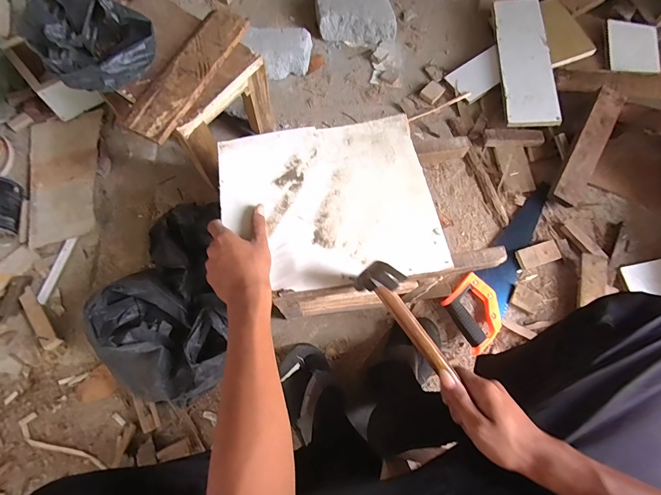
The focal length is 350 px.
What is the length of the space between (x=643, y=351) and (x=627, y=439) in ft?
0.368

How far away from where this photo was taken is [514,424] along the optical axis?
1.199 ft

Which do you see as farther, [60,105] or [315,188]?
[60,105]

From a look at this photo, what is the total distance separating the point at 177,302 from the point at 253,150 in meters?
0.329

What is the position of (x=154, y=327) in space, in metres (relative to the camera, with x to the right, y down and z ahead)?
(-0.333, 0.152, 0.656)

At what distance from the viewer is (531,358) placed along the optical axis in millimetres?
514

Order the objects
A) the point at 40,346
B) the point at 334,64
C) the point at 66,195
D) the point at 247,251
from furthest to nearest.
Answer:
the point at 334,64, the point at 66,195, the point at 40,346, the point at 247,251

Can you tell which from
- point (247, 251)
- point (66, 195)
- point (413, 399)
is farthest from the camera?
point (66, 195)

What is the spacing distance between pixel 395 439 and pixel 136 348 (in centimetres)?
48.7

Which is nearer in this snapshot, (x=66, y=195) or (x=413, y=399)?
(x=413, y=399)

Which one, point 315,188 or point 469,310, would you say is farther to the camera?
point 469,310

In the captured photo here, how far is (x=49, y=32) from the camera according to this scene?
1.949 ft

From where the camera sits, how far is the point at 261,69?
2.327ft

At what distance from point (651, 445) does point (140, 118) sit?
2.837 ft

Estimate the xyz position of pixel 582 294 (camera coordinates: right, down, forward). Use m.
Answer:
(0.519, 0.097, 0.713)

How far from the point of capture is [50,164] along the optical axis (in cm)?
81.4

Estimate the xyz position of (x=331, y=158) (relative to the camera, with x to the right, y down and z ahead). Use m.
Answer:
(0.002, -0.140, 0.543)

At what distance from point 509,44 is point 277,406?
1020mm

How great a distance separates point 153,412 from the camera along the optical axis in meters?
0.668

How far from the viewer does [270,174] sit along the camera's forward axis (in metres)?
0.532

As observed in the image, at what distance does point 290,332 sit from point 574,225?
677 mm

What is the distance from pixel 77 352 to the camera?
0.697 m

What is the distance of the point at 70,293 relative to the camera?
72.4 centimetres
